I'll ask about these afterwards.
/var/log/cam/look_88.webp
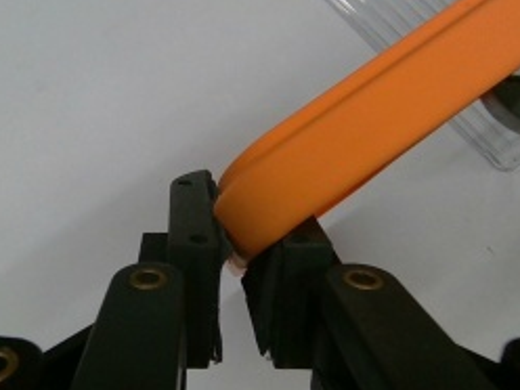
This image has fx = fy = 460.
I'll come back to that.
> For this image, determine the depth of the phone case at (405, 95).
approx. 9.4 centimetres
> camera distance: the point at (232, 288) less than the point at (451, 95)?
nope
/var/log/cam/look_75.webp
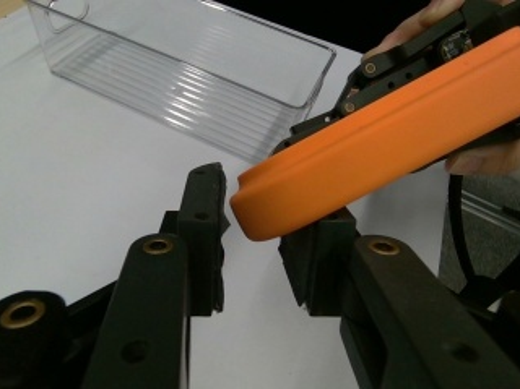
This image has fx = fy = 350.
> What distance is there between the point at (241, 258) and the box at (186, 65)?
approx. 15.5 centimetres
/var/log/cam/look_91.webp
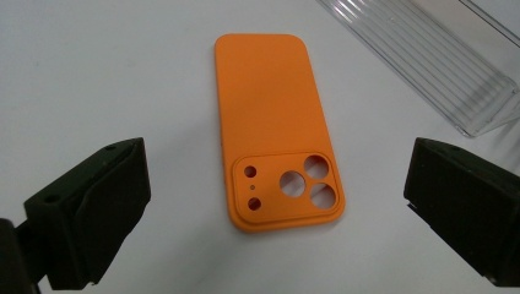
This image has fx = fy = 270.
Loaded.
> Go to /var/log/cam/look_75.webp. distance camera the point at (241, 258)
approx. 26.0 centimetres
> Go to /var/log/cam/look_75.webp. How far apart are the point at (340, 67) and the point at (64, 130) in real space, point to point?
approx. 31.8 centimetres
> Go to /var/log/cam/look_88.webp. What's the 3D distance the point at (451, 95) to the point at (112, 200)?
approx. 19.8 centimetres
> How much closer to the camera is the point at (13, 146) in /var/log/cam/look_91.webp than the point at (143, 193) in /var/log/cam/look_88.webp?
8.8 centimetres
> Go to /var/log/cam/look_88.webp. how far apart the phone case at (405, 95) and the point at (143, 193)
approx. 18.7 centimetres
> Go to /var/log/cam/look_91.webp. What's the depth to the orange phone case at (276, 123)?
approx. 18.5 centimetres
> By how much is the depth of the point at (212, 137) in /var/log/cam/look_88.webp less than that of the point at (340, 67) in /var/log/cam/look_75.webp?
16.6 centimetres
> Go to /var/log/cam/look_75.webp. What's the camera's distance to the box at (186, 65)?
approx. 27.2 centimetres
